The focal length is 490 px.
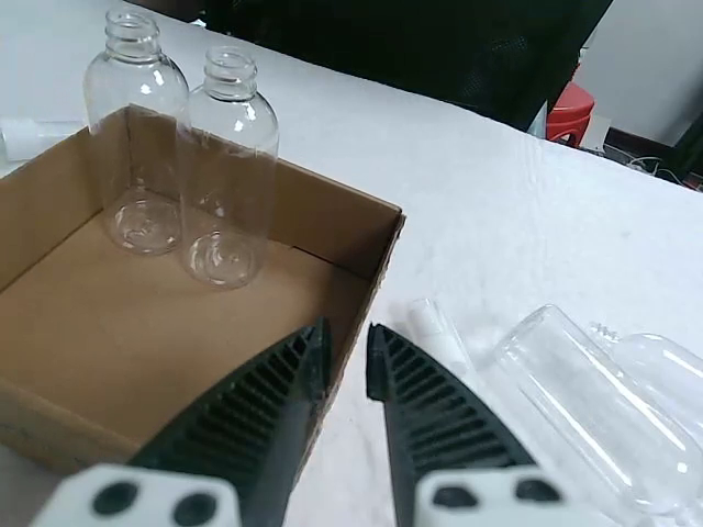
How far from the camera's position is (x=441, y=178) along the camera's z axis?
1.217 feet

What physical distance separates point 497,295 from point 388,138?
16.1 centimetres

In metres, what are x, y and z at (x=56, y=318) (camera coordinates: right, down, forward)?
(-0.140, 0.025, 0.226)

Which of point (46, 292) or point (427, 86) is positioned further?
point (427, 86)

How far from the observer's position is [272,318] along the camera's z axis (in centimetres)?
25.1

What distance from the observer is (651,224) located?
392 millimetres

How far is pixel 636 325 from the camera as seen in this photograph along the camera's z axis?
0.309 meters

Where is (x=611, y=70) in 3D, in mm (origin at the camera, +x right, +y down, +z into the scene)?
(1019, -798, 2052)

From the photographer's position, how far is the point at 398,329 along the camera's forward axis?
0.866 ft

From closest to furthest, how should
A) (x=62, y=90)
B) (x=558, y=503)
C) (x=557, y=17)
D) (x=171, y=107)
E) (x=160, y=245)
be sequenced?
(x=558, y=503), (x=171, y=107), (x=160, y=245), (x=62, y=90), (x=557, y=17)

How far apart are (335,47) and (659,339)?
17.78 inches

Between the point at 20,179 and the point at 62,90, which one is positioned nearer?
the point at 20,179

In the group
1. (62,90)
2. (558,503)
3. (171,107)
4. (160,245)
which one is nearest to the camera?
(558,503)

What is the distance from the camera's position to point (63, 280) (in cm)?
24.0

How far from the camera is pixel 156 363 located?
223 millimetres

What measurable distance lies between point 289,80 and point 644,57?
2076 millimetres

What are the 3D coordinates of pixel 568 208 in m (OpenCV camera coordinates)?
(0.157, -0.043, 0.382)

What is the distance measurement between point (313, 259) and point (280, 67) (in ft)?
0.729

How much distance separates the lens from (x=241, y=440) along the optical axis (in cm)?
8.6

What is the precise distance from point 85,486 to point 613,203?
0.416 meters

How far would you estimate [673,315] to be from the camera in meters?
0.324

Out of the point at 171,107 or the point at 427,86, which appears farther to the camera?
the point at 427,86

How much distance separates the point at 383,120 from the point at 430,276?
16.9cm
